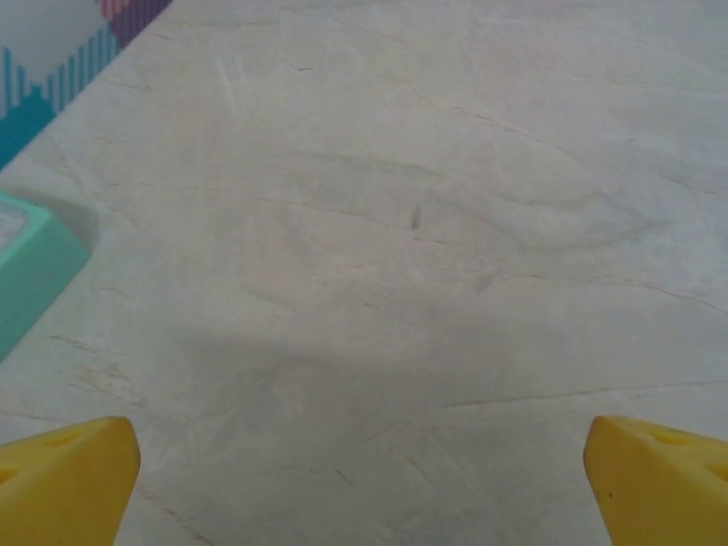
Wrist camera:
[request] Which one is more in the foreground, the spot at (158, 174) or the spot at (398, 501)?
[reply] Looking at the spot at (158, 174) and the spot at (398, 501), what sits nearer the lens is the spot at (398, 501).
[request] Which is closer to the camera if you compare the spot at (309, 320) and the spot at (412, 77)?
[reply] Comparing the spot at (309, 320) and the spot at (412, 77), the smaller distance from the camera belongs to the spot at (309, 320).
[request] Distance of the spot at (175, 240) from the lens?
[reply] The distance between the lens and the spot at (175, 240) is 200 millimeters.
